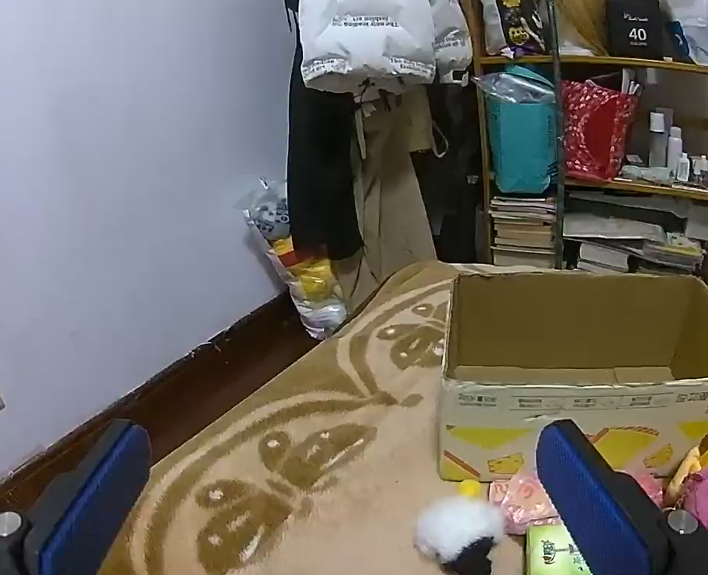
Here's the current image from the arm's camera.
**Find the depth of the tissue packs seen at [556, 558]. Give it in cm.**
Depth: 24.0 cm.

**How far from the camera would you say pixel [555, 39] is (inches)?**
About 37.8 in from the camera.

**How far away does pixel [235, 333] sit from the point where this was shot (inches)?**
Looks like 53.2 in.

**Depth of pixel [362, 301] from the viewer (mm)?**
The camera is 1348 mm from pixel [362, 301].

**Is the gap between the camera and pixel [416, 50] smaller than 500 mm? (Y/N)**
N.

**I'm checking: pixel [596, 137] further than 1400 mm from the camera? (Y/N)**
N.

